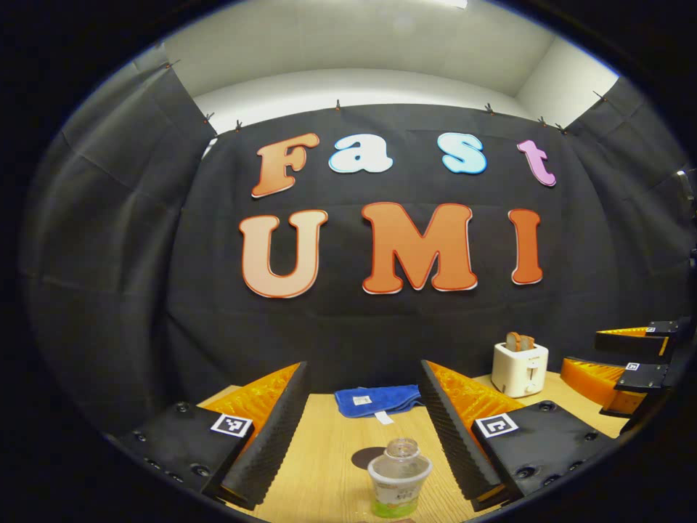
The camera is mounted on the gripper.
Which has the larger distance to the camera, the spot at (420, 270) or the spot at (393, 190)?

Looking at the spot at (420, 270) and the spot at (393, 190), the one further back is the spot at (393, 190).

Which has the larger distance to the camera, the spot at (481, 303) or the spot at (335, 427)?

Looking at the spot at (481, 303) and the spot at (335, 427), the one further back is the spot at (481, 303).

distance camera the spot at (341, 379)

Looking through the camera, the spot at (341, 379) is about 0.609 m away.

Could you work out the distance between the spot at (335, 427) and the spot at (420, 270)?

The direct distance between the spot at (335, 427) and the spot at (420, 270) works out to 0.516 m.

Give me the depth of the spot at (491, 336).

The spot at (491, 336) is at a depth of 0.582 m.

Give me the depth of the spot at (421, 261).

Relative to the camera, the spot at (421, 261) sits at a depth of 0.616 m.

